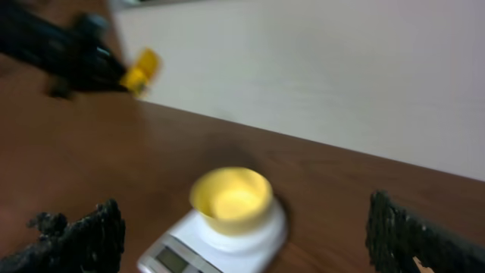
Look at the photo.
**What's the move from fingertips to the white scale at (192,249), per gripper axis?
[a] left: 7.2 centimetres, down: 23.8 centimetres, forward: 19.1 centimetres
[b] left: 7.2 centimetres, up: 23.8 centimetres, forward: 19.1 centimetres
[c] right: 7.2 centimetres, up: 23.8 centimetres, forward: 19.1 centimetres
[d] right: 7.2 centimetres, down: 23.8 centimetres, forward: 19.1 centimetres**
[a]

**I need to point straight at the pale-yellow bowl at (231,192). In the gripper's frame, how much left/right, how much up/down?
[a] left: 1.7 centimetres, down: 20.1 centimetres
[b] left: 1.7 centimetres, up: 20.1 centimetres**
[a]

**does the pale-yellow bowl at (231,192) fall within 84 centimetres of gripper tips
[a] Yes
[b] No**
[a]

